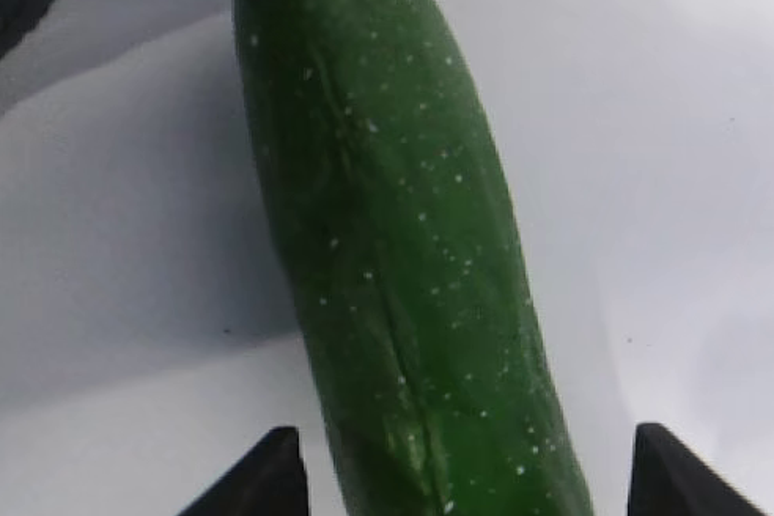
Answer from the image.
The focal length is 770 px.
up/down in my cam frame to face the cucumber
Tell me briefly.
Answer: Move up in the image.
